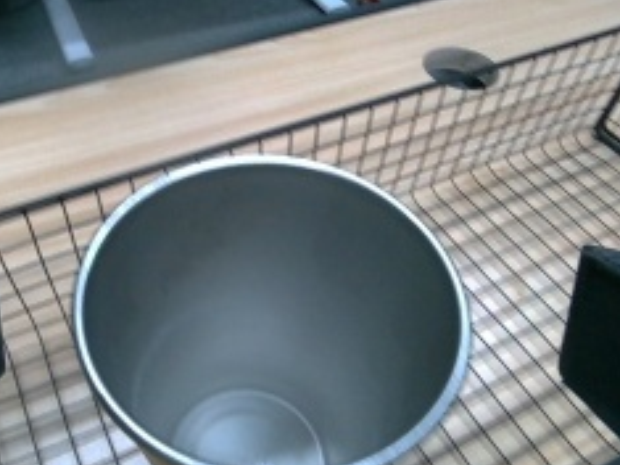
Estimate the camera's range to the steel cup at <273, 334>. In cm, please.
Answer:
Roughly 19.6 centimetres from the viewpoint.
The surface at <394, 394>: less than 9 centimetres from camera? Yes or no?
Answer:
no
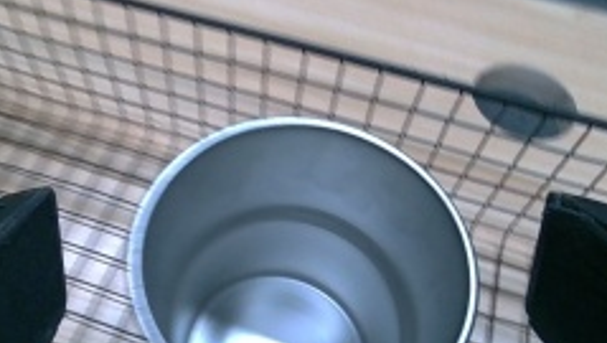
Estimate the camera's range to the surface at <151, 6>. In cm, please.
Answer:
Roughly 19.0 centimetres from the viewpoint.
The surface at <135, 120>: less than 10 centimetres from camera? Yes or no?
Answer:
no
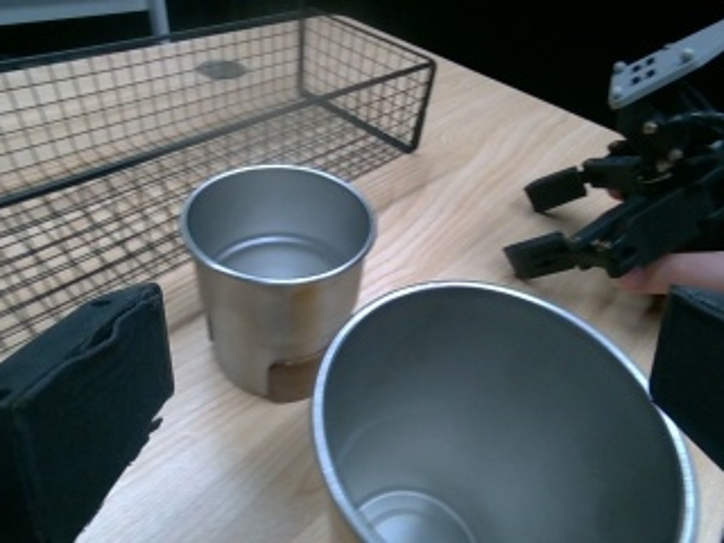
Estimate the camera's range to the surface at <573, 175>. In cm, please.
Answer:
Roughly 35.2 centimetres from the viewpoint.
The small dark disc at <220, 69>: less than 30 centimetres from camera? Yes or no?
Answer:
no
